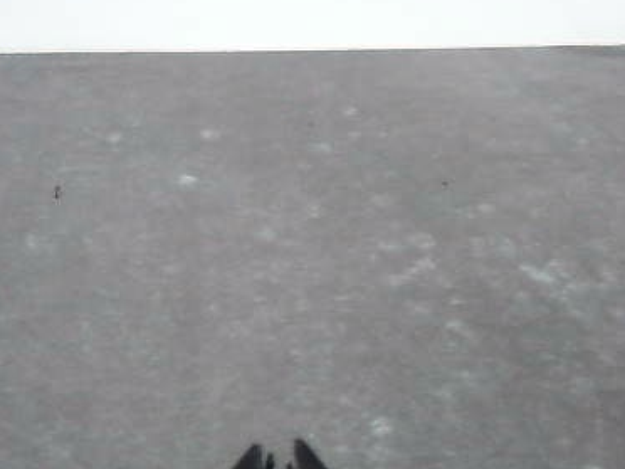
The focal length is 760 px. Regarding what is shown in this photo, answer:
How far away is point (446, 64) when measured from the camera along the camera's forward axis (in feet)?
2.316

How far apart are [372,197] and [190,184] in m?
0.112

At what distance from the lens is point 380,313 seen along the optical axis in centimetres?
36.0

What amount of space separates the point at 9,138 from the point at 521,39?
47.8cm

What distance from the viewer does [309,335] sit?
0.342m

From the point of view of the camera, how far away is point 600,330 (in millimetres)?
357

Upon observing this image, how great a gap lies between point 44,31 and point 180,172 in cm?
27.7

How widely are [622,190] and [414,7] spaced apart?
307 mm

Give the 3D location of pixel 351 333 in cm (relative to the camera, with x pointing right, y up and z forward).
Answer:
(1.8, -4.5, 34.5)

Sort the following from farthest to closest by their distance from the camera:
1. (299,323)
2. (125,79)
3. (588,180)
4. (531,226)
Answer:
(125,79), (588,180), (531,226), (299,323)

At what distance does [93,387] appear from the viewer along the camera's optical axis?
304 mm

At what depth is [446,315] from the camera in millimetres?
361

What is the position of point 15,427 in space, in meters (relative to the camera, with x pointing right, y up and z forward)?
(-0.112, -0.073, 0.282)

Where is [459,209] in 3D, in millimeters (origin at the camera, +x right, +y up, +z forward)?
(86, 15, 457)

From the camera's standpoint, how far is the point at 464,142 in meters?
0.547

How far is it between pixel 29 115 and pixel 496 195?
0.336m

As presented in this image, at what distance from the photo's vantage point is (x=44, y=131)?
1.747 feet

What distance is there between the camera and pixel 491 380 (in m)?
0.321

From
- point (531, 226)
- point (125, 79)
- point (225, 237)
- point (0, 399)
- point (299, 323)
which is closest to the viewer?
point (0, 399)

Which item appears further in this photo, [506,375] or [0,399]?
[506,375]

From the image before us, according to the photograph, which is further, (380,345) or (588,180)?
(588,180)

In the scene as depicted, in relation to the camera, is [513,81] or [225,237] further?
[513,81]

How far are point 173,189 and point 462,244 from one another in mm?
175
